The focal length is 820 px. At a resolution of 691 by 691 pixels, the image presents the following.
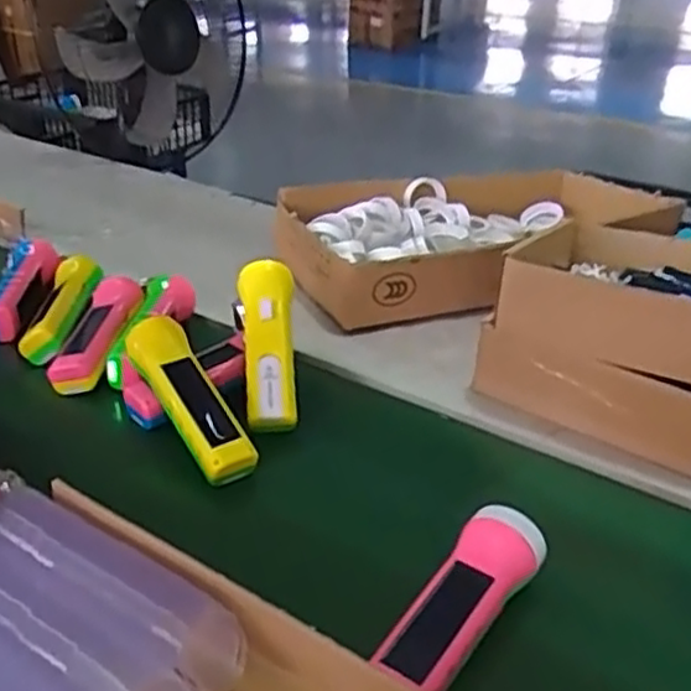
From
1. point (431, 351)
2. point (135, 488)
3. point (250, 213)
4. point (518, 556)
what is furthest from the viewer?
point (250, 213)

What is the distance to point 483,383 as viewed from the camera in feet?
2.465

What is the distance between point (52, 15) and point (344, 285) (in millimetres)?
1308

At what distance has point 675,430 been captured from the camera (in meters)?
0.655

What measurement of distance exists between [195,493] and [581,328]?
353mm

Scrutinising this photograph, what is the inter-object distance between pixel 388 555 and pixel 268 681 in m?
0.219

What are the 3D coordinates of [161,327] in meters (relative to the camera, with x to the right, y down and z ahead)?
(-0.155, -0.015, 0.686)

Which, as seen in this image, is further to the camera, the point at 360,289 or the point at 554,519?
the point at 360,289

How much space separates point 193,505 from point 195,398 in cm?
10.3

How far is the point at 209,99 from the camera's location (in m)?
2.196

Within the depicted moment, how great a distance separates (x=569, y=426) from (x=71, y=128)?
4.435 ft

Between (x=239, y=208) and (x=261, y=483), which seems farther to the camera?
(x=239, y=208)

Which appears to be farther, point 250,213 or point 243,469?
point 250,213

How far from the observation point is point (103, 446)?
2.406 feet

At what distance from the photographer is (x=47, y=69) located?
1975 mm

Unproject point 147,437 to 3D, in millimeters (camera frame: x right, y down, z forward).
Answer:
(-176, 82, 721)

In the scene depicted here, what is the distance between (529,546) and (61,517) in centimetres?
30.8

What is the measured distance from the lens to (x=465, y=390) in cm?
76.3

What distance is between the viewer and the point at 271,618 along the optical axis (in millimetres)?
473

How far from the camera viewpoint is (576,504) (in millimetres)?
654

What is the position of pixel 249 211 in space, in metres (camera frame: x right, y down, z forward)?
(-0.134, -0.186, 1.141)

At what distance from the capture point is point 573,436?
0.701 m

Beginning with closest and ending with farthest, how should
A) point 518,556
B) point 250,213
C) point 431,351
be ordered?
1. point 518,556
2. point 431,351
3. point 250,213
